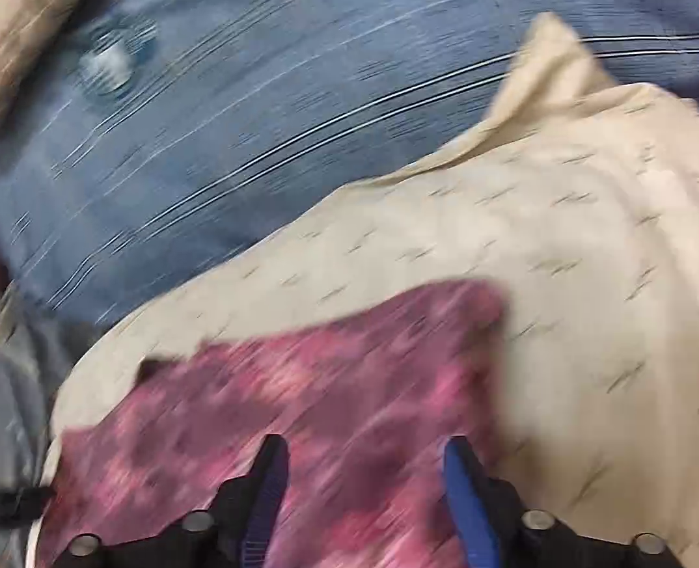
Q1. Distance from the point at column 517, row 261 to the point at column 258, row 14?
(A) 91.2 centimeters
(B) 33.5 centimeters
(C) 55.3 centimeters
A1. B

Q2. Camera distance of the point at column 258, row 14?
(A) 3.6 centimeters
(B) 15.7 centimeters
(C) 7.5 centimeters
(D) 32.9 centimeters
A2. D

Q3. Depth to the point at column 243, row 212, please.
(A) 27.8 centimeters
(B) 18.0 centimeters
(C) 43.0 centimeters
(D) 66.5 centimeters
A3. C

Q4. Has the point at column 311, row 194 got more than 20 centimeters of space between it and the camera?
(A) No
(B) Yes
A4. B

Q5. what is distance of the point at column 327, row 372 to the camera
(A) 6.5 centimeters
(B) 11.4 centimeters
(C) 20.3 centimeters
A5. C

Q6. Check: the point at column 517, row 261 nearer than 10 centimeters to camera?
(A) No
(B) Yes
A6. A

